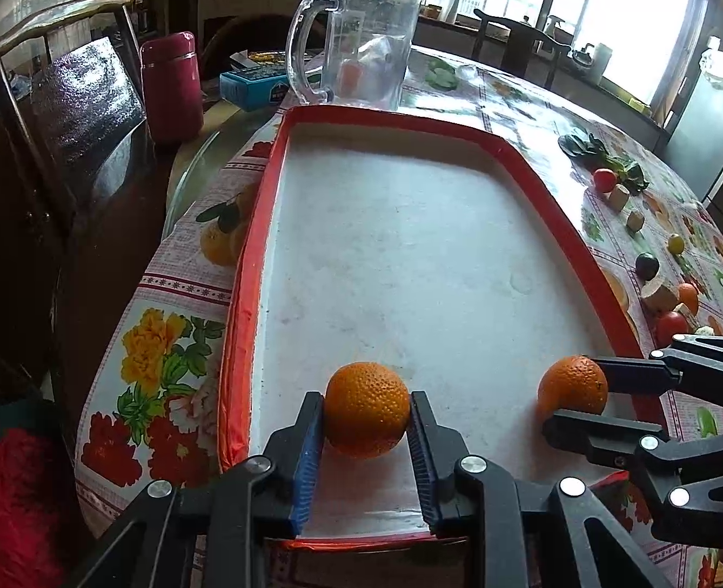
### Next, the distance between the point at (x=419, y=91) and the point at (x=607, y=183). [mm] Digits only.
268

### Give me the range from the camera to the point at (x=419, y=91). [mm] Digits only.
379

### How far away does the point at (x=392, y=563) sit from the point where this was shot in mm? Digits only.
95

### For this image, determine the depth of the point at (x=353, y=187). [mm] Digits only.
228

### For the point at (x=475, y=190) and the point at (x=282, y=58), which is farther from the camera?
point at (x=282, y=58)

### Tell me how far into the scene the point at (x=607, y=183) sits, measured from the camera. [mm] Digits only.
311

